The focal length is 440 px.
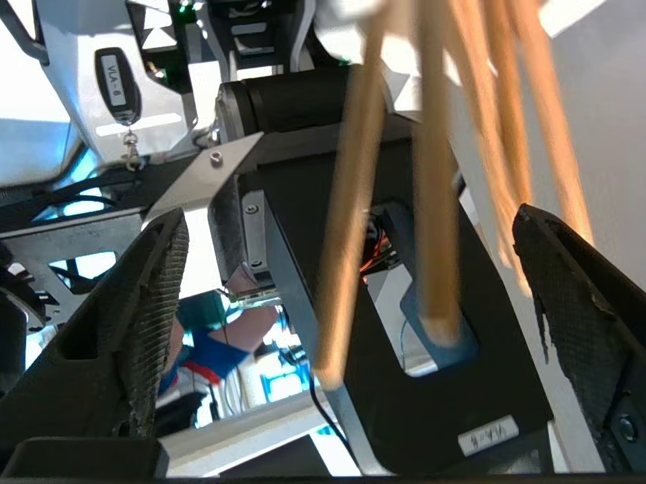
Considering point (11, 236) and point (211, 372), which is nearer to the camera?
point (11, 236)

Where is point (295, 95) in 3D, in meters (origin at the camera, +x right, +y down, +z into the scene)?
(-0.026, -0.135, 0.403)

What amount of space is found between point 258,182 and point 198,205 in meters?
0.05

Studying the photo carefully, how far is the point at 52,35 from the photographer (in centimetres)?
48.1

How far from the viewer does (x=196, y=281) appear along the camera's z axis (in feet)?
1.32

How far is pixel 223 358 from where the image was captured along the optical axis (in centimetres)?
140.0

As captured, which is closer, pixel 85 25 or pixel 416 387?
pixel 416 387

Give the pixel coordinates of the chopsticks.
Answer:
[435,201]

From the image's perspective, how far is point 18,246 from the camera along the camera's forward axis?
1.017 feet

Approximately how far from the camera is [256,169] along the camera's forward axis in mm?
345

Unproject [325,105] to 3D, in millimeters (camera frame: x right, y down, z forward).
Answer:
(2, -125, 402)

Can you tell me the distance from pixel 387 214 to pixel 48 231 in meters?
0.26

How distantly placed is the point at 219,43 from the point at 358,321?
16.29 inches

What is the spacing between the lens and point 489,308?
0.988ft

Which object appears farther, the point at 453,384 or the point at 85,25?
the point at 85,25

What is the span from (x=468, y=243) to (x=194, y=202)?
0.673 ft

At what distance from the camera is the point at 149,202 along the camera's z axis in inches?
12.74

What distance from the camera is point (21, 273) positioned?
0.33 meters
